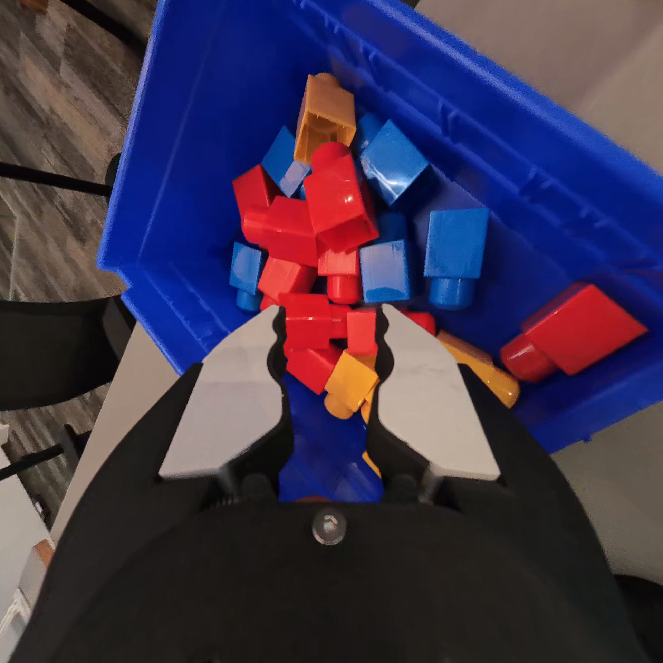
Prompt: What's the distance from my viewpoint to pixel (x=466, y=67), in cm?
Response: It's roughly 8.8cm from the lens.

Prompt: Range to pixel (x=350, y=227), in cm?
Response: The camera is 15.9cm from pixel (x=350, y=227).

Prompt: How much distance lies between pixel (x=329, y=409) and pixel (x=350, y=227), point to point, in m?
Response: Close to 0.139m.

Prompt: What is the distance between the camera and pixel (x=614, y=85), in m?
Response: That's 0.142m.

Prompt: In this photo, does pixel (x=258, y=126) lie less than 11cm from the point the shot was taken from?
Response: no

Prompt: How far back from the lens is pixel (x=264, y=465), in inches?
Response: Roughly 2.7in from the viewpoint.

